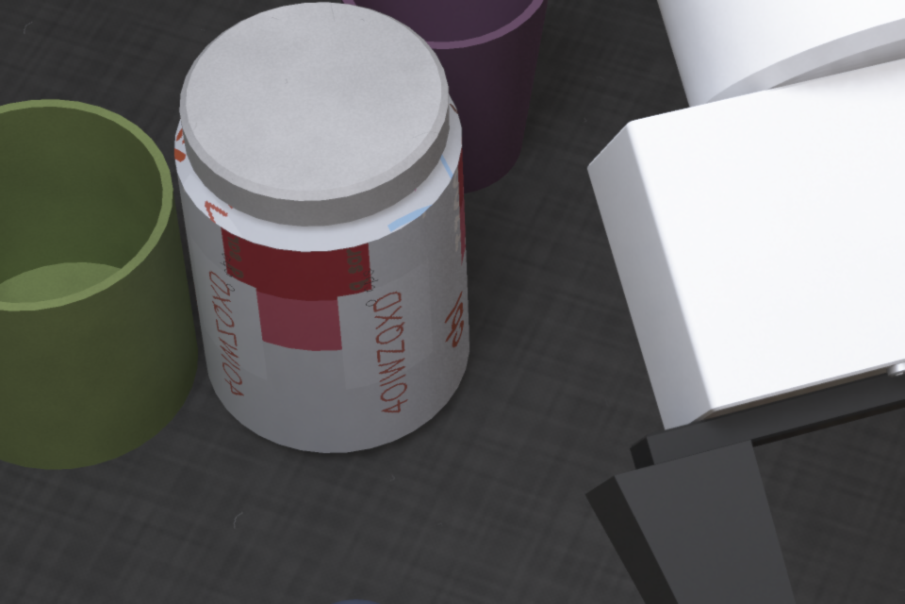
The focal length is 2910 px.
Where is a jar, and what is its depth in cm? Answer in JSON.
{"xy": [325, 226], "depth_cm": 82.3}
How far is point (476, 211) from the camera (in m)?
0.967
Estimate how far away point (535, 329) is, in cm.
93.5
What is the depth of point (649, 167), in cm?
51.2
